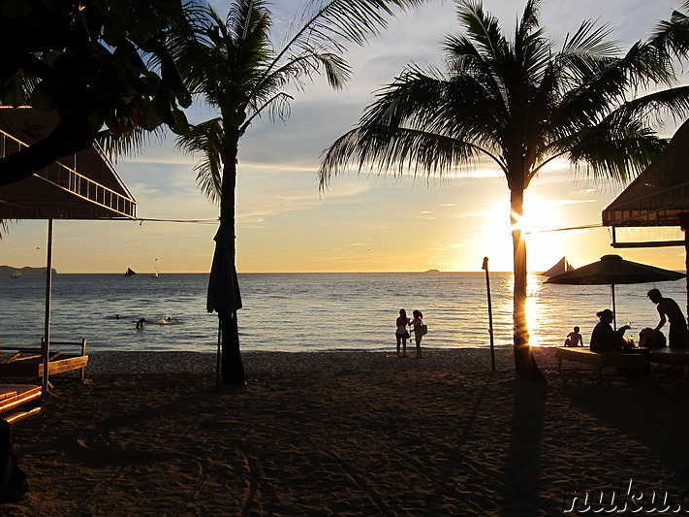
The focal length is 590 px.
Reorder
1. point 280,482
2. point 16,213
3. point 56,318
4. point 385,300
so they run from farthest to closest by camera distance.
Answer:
1. point 385,300
2. point 56,318
3. point 16,213
4. point 280,482

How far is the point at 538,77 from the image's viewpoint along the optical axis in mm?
10126

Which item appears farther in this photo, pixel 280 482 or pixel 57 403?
pixel 57 403

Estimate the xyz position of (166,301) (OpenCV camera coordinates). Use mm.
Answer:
(-20448, 4895, 67316)

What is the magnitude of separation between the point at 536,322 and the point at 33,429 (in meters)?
37.8

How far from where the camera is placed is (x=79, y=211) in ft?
28.6

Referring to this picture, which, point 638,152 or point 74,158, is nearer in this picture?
point 74,158

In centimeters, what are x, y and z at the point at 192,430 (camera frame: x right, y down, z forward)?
(-178, 201, 686)

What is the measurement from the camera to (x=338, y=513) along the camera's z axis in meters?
4.35

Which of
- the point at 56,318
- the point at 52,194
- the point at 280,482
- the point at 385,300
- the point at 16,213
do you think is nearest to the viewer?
the point at 280,482

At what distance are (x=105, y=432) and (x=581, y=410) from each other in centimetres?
604

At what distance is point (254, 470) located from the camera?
17.5 feet

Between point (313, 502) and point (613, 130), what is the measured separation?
842 cm

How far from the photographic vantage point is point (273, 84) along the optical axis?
10.4 meters

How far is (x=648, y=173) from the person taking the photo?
952cm

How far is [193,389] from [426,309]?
150ft

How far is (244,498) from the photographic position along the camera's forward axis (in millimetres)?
4648

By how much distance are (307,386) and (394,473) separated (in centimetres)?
476

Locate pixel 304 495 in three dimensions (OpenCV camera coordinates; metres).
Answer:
(-0.32, 1.91, 4.74)

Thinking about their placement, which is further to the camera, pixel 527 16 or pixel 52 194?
pixel 527 16

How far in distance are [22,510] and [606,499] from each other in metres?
4.39

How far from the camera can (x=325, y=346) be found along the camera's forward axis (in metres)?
26.1

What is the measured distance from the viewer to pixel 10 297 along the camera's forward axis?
76.6 m
